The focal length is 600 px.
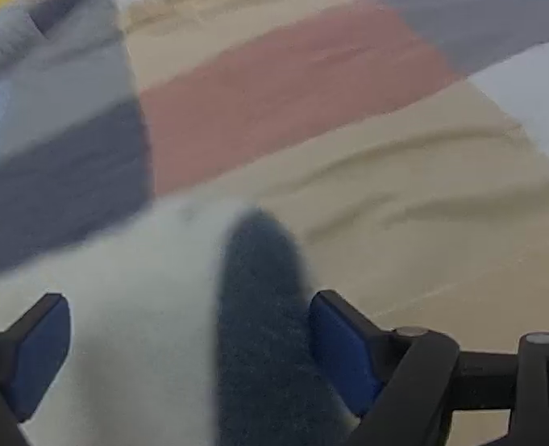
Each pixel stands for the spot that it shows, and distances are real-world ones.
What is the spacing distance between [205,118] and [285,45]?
0.112 m

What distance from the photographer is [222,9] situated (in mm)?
632

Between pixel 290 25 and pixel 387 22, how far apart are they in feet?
0.324

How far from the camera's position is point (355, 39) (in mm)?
496

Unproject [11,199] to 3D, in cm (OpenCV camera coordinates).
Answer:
(-23.0, -1.8, 48.8)

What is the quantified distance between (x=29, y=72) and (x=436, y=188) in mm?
566

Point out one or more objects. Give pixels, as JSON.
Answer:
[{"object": "dark band", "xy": [268, 335]}, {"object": "garment", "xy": [131, 335]}]

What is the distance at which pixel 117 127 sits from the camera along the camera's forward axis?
20.39 inches

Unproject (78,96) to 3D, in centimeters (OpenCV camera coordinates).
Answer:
(-20.7, -13.4, 59.8)

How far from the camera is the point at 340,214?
33.8cm

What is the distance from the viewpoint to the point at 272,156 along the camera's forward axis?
409mm

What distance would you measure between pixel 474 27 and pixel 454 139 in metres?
0.149

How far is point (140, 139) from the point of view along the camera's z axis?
48.8 centimetres

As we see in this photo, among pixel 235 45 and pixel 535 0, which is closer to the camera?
pixel 535 0

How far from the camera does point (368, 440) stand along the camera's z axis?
0.069 m

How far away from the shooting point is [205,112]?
48.6 centimetres
